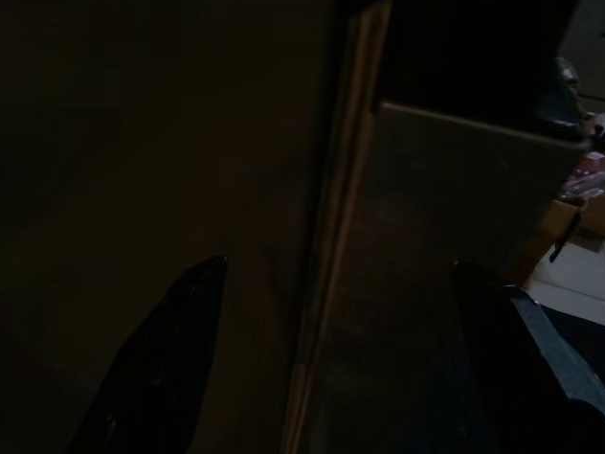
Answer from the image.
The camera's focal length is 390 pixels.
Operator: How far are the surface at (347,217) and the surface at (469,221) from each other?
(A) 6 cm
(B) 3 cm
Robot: B
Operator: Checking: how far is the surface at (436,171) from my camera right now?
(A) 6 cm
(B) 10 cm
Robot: B
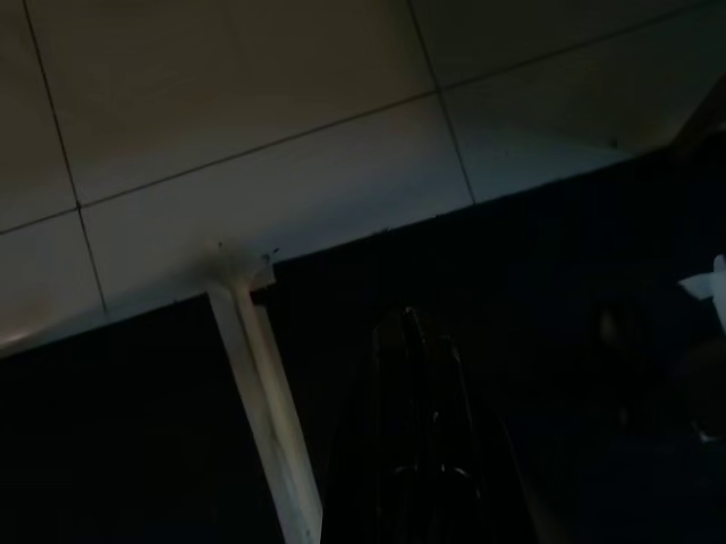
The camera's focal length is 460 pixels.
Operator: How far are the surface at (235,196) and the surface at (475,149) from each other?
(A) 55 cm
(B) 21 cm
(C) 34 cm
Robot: C
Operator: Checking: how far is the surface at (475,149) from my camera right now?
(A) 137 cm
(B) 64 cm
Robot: B
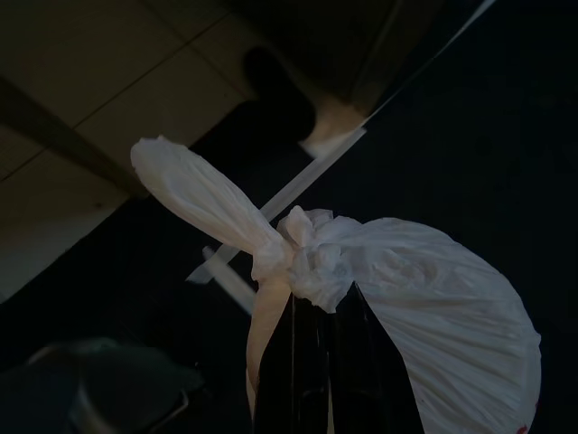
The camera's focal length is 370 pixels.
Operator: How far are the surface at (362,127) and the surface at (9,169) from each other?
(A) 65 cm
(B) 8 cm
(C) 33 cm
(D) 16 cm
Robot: A
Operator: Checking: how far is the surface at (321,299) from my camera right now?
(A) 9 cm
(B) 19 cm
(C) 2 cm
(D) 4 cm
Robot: A
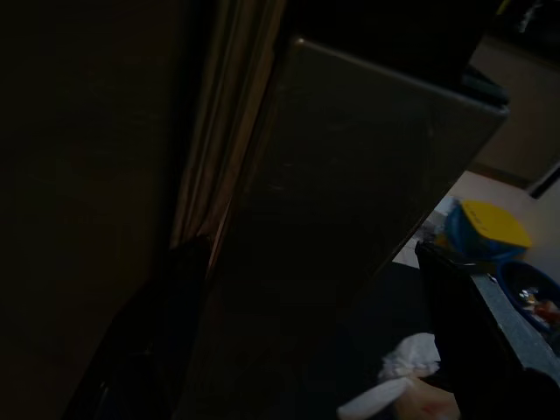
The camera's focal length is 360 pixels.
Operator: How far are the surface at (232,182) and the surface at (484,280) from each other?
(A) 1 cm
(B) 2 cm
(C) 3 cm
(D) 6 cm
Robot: D
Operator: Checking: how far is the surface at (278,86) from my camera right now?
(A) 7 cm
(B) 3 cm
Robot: A
